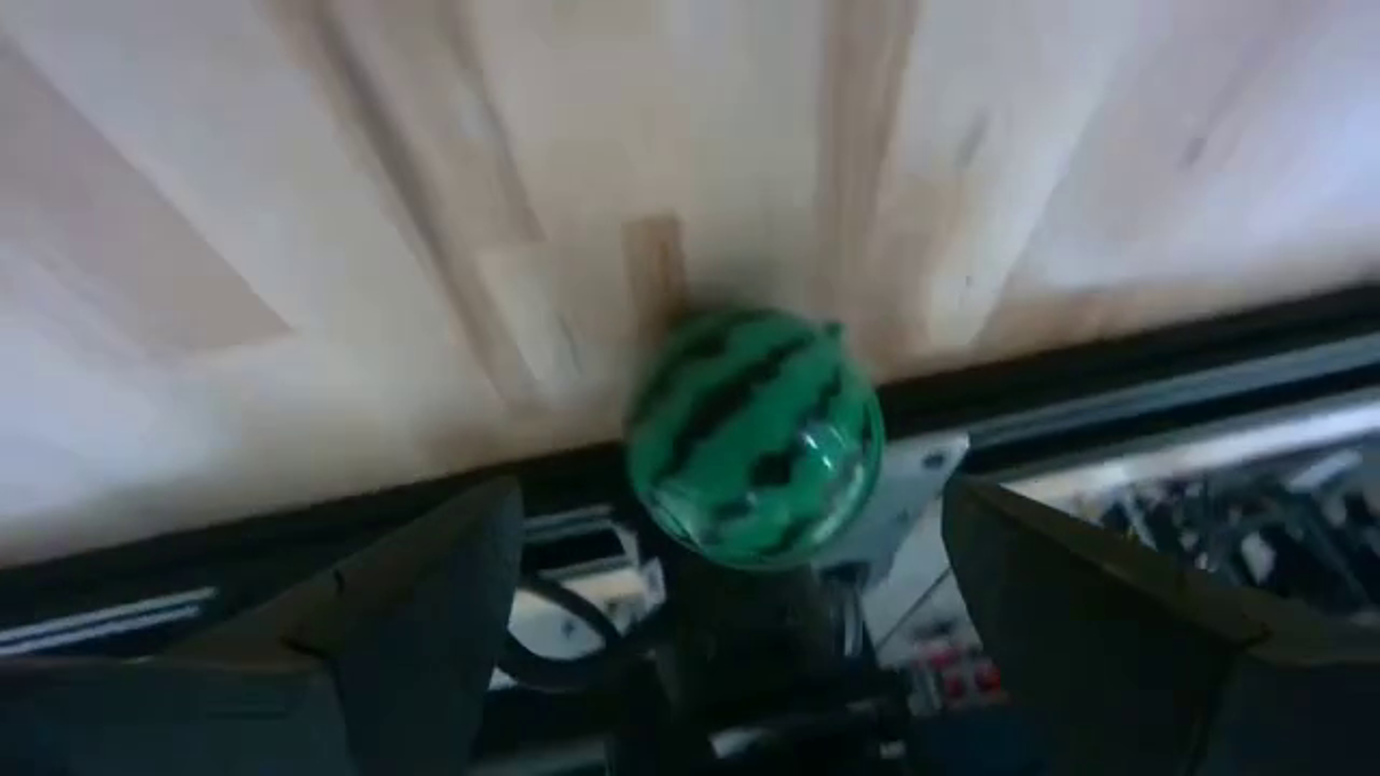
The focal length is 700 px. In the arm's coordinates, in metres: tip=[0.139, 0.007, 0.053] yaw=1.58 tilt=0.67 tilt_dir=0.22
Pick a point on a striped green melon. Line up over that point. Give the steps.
Striped green melon: pixel (753, 438)
Where the gripper would land: (684, 203)
Error right in the picture ≈ 0.007 m
Error up in the picture ≈ -0.026 m
Picture right, in the arm's axes = (cos(yaw), sin(yaw)) = (cos(1.58), sin(1.58)) = (-0.009, 1.000)
Picture up, in the arm's axes = (-sin(yaw), cos(yaw)) = (-1.000, -0.009)
Move = error right × picture right + error up × picture up = 0.007 × (-0.009, 1.000) + (-0.026) × (-1.000, -0.009) = (0.026, 0.007) m
New position = tip + move = (0.139, 0.007) + (0.026, 0.007) = (0.165, 0.014) m
Distance to move = √(0.026² + 0.007²) = 0.027 m
Already lined up (within 0.02 m)? 0.027 ≥ 0.02, so no
